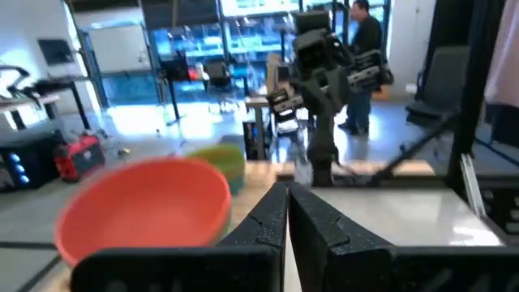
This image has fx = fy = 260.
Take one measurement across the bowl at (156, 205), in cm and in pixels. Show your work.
Physical size ≈ 15.6 cm
Opposite edges: (59, 220), (229, 195)
Size in pixels = √((229 − 59)² + (220 − 195)²) = 172 px
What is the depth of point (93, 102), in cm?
351.5
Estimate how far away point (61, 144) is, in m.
2.633
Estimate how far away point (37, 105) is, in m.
2.366
